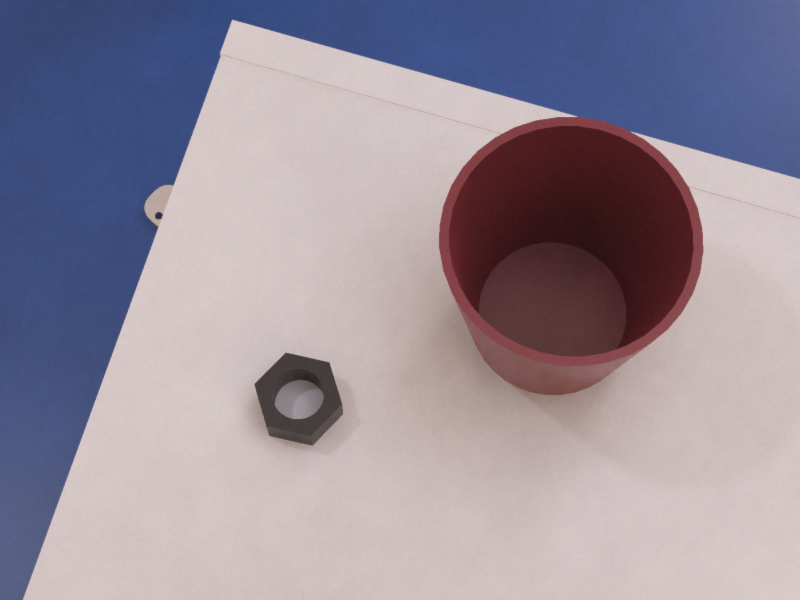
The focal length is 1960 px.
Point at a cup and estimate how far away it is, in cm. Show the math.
Pixel: (568, 250)
Endpoints: (513, 128), (628, 359)
Apparent span = √((628 - 513)² + (359 - 128)²) = 258 px
True span ≈ 8.0 cm
Distance = focal length × true span / apparent span = 1960 × 8.0 / 258 = 60.8 cm
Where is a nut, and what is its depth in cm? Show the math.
Pixel: (288, 374)
Endpoints: (286, 353), (312, 444)
Apparent span = √((312 - 286)² + (444 - 353)²) = 95 px
True span ≈ 3.1 cm
Distance = focal length × true span / apparent span = 1960 × 3.1 / 95 = 64.0 cm
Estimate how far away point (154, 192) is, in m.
0.967
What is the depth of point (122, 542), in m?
0.640
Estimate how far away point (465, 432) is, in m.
0.651
